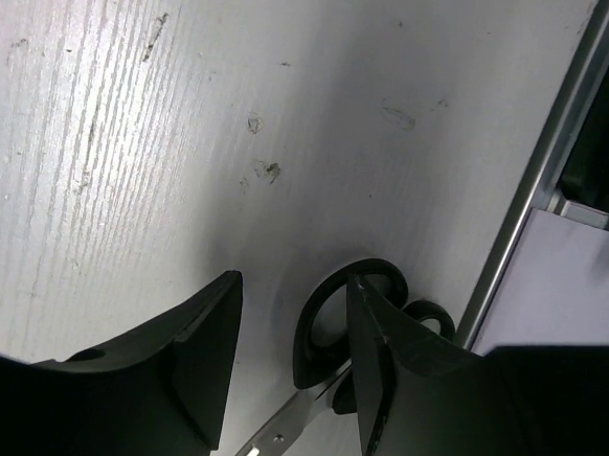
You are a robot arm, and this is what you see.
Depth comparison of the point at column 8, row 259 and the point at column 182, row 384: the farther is the point at column 8, row 259.
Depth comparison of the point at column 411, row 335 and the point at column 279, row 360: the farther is the point at column 279, row 360.
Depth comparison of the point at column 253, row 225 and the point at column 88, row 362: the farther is the point at column 253, row 225.
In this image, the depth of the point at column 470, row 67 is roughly 147mm.
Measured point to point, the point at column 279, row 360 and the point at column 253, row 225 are 58mm apart.
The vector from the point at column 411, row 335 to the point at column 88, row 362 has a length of 62mm.
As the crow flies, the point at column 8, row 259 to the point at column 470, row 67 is 174mm.
